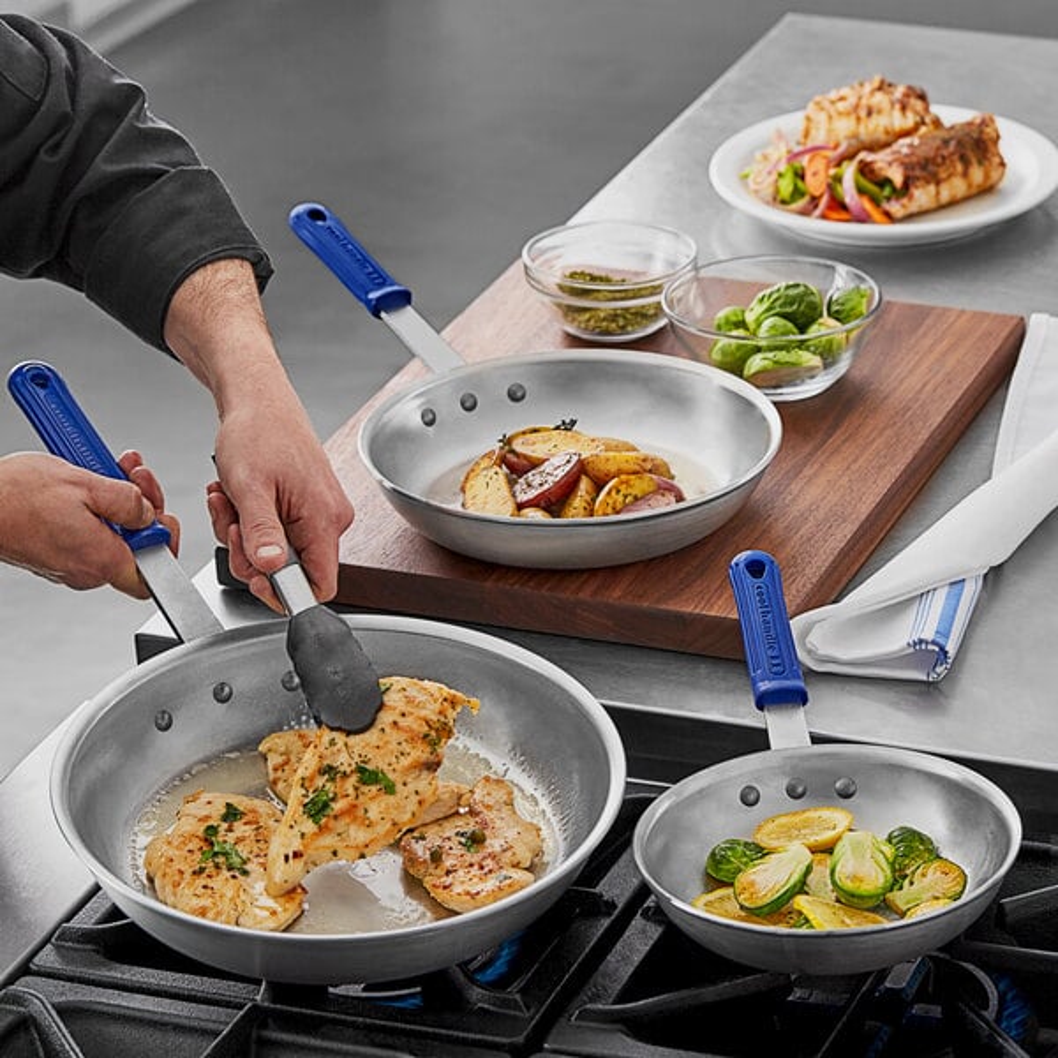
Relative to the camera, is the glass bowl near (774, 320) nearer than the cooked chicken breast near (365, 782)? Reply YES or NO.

NO

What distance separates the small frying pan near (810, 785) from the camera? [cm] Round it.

153 centimeters

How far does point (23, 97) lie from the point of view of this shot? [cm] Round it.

189 centimeters

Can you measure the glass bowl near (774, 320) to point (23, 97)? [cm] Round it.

52 centimeters

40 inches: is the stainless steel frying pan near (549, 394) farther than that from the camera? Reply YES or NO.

YES

